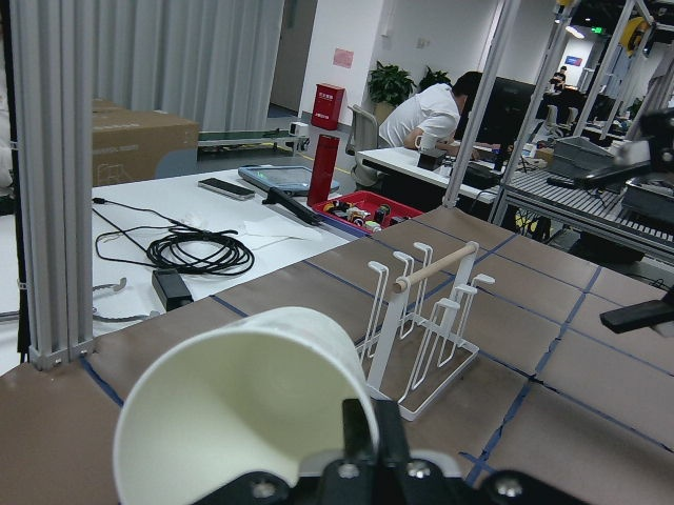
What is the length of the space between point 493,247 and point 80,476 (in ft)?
3.544

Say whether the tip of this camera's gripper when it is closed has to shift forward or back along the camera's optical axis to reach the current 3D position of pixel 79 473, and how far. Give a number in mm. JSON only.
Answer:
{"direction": "forward", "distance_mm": 310}

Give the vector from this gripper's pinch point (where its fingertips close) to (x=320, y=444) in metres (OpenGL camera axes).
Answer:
(-0.020, -0.023, -0.046)

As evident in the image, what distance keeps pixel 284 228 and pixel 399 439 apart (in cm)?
120.5

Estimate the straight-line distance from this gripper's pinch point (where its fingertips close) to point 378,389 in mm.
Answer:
520

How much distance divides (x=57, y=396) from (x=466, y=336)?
61.9 centimetres

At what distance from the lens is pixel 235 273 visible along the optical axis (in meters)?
1.043

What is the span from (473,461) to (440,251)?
2.173 ft

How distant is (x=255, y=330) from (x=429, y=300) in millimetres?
815

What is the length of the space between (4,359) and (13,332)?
0.205 feet

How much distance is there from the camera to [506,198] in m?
1.961

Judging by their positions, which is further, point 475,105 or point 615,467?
point 475,105

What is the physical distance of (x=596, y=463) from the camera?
0.631 metres

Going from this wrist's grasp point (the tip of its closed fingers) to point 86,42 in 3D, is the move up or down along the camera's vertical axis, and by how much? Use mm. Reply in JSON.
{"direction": "up", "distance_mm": 262}

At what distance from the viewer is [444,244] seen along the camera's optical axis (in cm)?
124.7

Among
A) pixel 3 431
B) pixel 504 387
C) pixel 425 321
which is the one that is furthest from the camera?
pixel 425 321

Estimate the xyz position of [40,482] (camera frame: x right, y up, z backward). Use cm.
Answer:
(-28.0, -21.4, -45.5)

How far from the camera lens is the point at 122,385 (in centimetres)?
58.6

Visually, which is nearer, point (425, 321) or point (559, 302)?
point (425, 321)

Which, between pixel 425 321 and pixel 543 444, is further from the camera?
pixel 425 321

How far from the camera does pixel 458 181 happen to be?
58.39 inches

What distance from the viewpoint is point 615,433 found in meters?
0.693

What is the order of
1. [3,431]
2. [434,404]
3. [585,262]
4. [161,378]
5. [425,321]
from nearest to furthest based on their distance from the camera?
[161,378] → [3,431] → [434,404] → [425,321] → [585,262]

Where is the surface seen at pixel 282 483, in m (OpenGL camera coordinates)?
(-0.013, -0.051, -0.108)

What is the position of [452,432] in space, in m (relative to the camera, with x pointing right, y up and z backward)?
(0.145, -0.230, -0.630)

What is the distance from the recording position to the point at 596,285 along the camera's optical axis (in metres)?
1.197

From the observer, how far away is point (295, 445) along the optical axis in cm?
20.9
